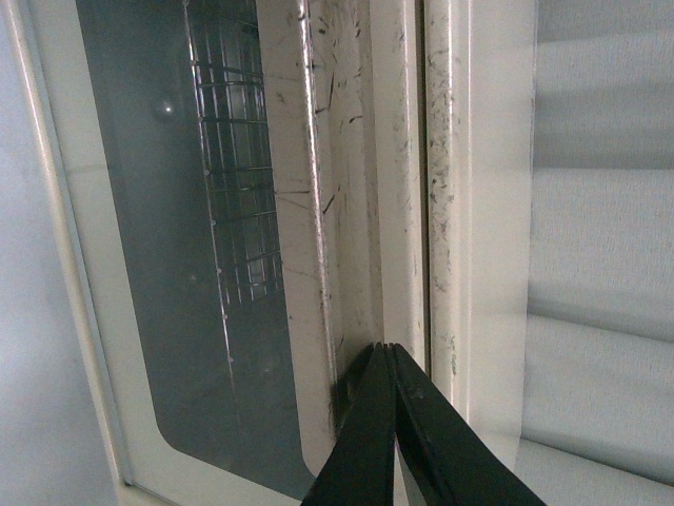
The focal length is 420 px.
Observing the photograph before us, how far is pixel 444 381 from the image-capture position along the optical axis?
0.350 feet

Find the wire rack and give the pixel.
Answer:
(237,180)

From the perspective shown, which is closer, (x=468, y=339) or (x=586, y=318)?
(x=468, y=339)

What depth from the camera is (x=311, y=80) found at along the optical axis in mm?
77

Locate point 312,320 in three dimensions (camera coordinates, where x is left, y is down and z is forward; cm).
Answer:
(0.5, 1.3, 8.7)

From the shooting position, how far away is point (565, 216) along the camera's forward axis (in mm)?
266

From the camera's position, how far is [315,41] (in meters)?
0.08

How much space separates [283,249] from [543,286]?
250mm

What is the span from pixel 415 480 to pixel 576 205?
0.24 metres

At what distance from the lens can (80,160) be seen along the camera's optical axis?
0.545 feet

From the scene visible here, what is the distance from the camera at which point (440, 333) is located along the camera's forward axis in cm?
10.3

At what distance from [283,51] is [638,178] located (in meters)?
0.25

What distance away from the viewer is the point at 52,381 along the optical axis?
0.23 metres

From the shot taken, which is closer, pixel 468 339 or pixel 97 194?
pixel 468 339

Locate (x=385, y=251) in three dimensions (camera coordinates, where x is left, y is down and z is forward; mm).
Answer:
(-11, -2, 97)

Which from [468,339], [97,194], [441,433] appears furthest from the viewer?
[97,194]

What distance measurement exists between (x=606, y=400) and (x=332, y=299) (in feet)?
0.92

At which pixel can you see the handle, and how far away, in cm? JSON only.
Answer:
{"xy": [342, 191], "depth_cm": 8.6}

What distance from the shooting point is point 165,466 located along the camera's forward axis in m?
0.19
